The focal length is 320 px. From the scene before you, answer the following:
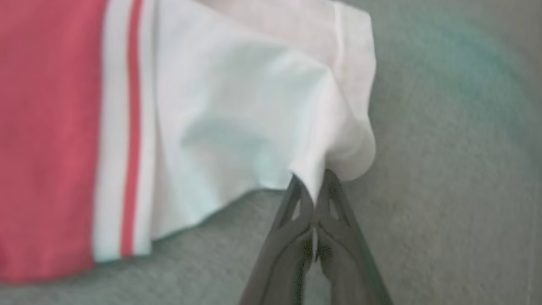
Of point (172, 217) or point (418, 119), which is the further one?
point (418, 119)

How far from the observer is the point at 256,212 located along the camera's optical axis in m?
0.11

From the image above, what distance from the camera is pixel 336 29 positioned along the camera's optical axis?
0.442 feet

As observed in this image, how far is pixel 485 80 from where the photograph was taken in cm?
17.1

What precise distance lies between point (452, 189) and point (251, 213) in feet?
0.27

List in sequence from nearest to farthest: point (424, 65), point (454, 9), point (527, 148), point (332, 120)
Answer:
point (332, 120)
point (527, 148)
point (424, 65)
point (454, 9)

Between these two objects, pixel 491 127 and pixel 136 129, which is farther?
pixel 491 127

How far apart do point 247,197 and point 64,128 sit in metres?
0.06

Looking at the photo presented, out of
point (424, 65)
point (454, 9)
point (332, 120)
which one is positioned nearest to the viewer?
point (332, 120)

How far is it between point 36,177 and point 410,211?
0.411ft

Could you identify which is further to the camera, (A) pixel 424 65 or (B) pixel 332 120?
(A) pixel 424 65

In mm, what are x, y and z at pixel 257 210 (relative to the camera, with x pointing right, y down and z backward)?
(-4, 20, -112)

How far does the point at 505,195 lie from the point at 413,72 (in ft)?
0.26

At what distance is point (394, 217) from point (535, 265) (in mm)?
59

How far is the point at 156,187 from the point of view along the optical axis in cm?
10.2

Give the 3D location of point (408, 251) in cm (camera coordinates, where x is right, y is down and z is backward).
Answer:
(4.8, 3.5, -10.7)

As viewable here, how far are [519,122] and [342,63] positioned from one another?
110 mm

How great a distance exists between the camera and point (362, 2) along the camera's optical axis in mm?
211

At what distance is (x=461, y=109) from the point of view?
154 mm

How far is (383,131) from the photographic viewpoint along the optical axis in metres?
0.14

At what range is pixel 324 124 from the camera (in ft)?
0.31

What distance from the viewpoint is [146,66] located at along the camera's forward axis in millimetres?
104

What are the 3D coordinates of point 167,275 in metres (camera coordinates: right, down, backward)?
(-0.030, 0.036, -0.096)
